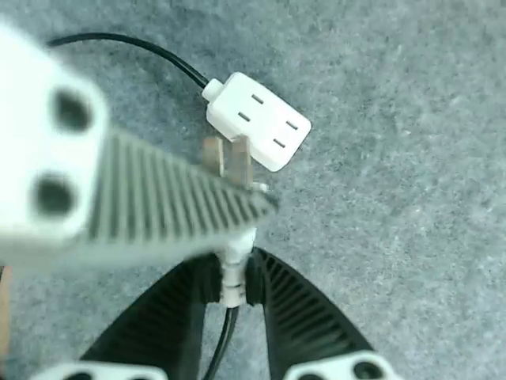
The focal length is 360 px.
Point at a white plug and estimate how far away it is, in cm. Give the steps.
Position in the image: (243, 107)
Edge pixels: (208, 84), (296, 150)
Apparent size = √((296 - 208)² + (150 - 84)²) = 110 px
Actual size ≈ 5.7 cm
Depth = focal length · actual size / apparent size = 360 · 5.7 / 110 = 18.7 cm
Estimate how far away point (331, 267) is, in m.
0.204
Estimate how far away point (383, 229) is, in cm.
20.4
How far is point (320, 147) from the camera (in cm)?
20.1
